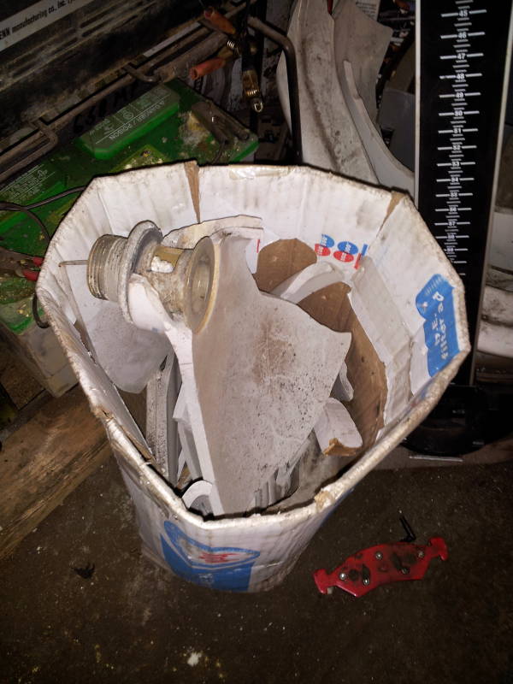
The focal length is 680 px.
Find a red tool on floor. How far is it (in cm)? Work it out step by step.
Pixel: (381, 565)
Endpoints: (316, 584), (446, 548)
Span in pixels = sqrt((446 - 316)^2 + (584 - 548)^2) = 135 px
Real span ≈ 16.5 cm
Distance from the camera = focal length * real span / span in pixels = 680 * 16.5 / 135 = 83.1 cm
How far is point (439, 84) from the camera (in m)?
0.596
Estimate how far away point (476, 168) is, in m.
0.625
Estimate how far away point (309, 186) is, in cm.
60.1
